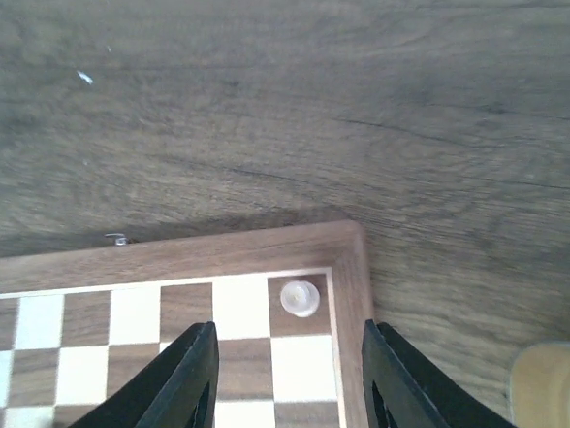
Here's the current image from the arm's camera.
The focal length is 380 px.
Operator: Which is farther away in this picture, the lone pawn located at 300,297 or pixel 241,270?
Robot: Pixel 241,270
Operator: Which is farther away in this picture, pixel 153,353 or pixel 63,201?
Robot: Pixel 63,201
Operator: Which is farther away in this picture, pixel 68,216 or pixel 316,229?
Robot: Pixel 68,216
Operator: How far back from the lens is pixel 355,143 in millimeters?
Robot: About 235 millimetres
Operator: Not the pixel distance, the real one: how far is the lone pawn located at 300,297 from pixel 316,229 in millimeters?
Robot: About 48 millimetres
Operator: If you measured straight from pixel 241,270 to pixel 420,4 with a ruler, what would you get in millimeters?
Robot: About 210 millimetres
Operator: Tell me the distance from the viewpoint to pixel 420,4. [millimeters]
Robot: About 250 millimetres
